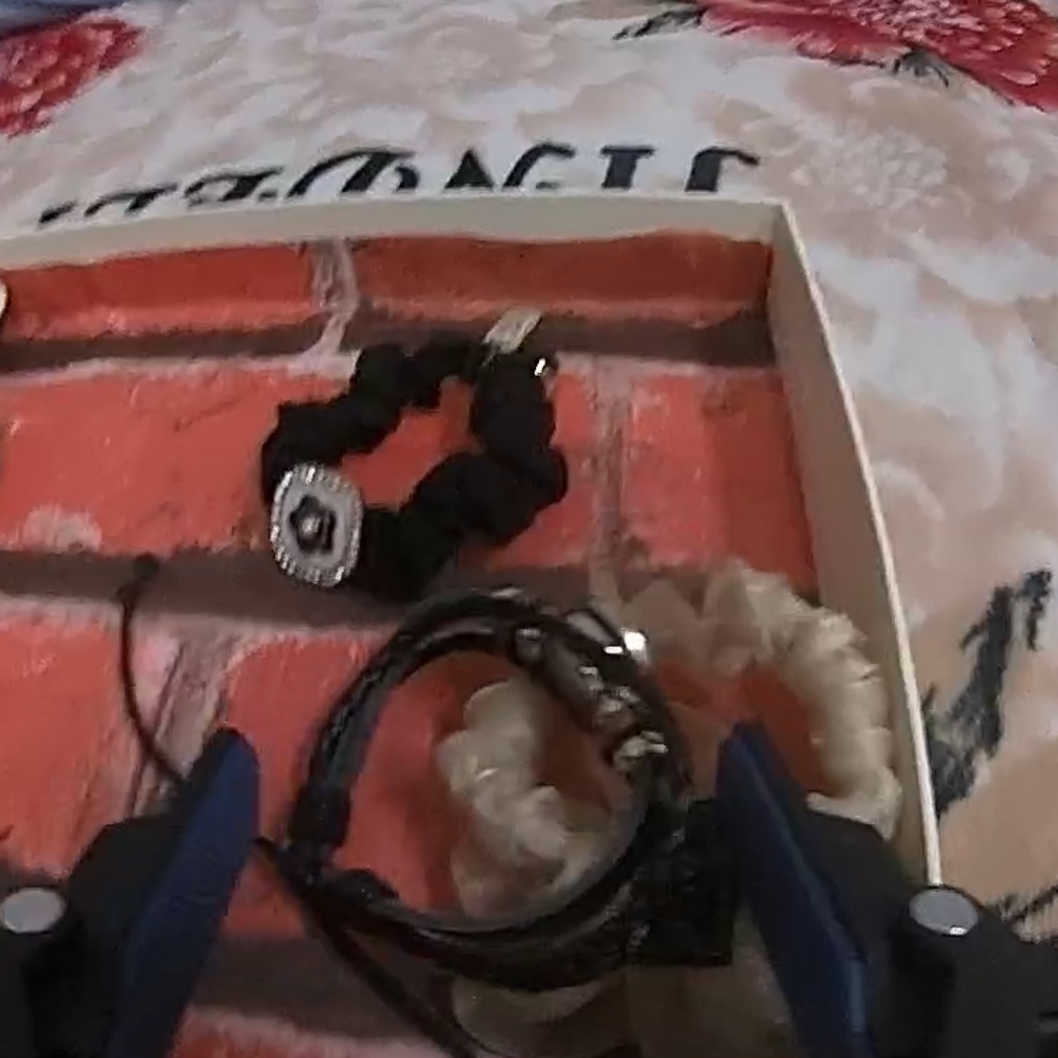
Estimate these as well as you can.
### Does the black scrunchie measure less than 4 cm from side to side? (Y/N)
N.

### For this image, determine the depth of the black scrunchie. I need it in centimetres.
Around 16.9 cm.

